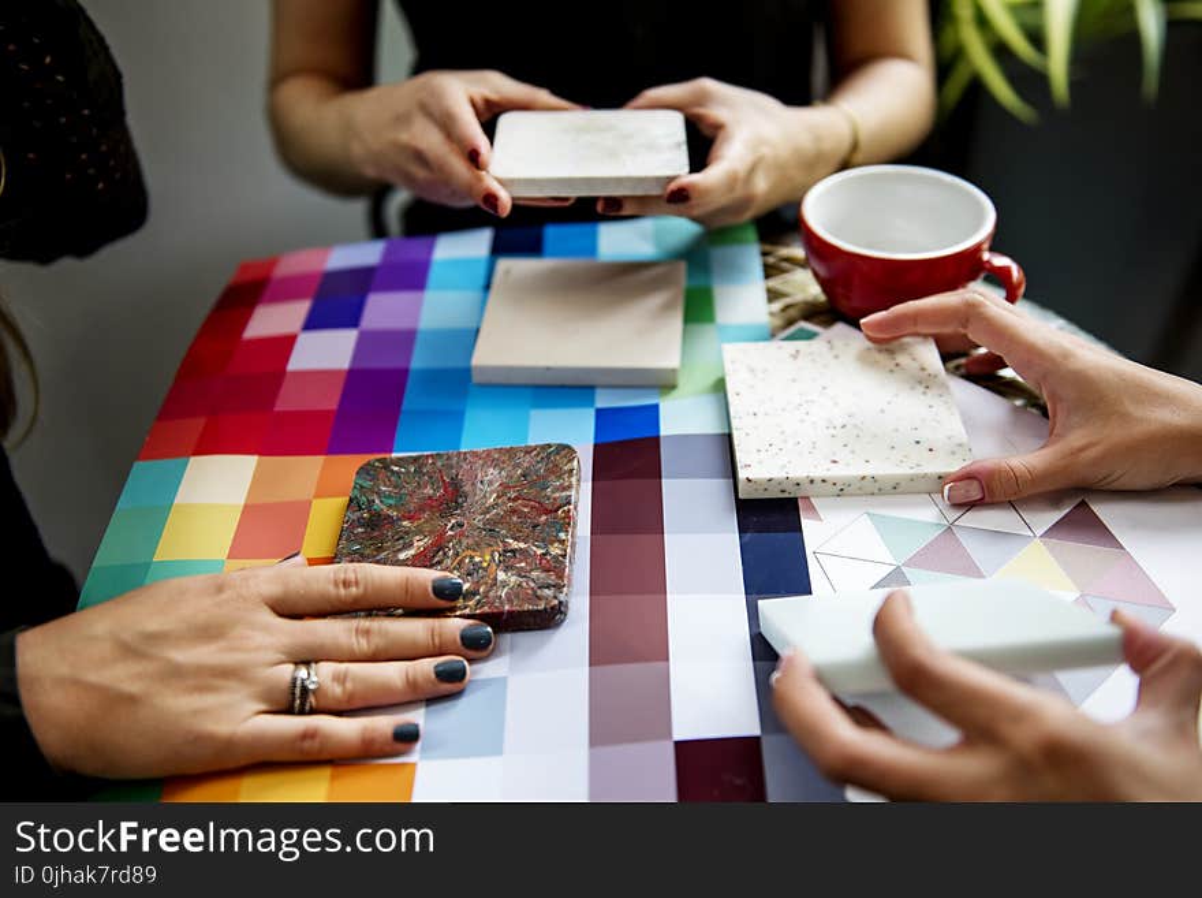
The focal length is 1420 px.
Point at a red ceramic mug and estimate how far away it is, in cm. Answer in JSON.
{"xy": [899, 237], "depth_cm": 62.6}
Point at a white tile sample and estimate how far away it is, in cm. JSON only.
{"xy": [948, 626], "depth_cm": 46.0}
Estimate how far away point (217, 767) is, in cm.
46.7
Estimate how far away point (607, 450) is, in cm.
56.2
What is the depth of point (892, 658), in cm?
44.4
